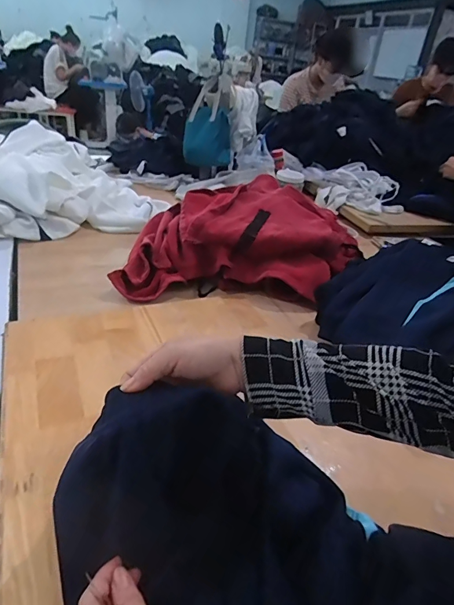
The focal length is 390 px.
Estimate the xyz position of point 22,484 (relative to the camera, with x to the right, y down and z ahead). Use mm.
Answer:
(-225, 201, 435)

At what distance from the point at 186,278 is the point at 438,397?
570 mm

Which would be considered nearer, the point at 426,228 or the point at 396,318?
the point at 396,318

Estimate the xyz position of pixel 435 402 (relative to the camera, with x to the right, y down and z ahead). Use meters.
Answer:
(0.173, 0.083, 0.327)

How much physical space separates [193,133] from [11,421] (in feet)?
3.412

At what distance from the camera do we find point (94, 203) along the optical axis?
1.030m

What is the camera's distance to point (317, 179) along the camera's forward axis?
142.6 centimetres

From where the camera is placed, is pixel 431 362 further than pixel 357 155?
No

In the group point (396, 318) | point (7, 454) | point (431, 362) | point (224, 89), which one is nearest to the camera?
point (431, 362)

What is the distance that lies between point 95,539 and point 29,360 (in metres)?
0.346

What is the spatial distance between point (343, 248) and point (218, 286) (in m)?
0.308

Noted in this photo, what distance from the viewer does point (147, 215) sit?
106.0cm

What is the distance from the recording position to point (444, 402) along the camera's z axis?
325 mm

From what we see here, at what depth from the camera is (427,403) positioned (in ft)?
1.079

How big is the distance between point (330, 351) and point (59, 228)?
0.817 metres

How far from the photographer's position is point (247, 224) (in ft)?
2.699

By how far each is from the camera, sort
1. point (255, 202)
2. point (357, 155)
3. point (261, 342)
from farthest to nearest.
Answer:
point (357, 155) → point (255, 202) → point (261, 342)

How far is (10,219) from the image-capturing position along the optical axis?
3.005ft

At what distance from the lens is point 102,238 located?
3.284ft

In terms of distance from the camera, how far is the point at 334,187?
4.437 feet

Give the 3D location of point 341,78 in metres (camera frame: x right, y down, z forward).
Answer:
(0.594, -1.165, 2.045)

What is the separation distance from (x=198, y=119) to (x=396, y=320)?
2.962 feet

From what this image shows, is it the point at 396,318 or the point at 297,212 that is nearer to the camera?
the point at 396,318
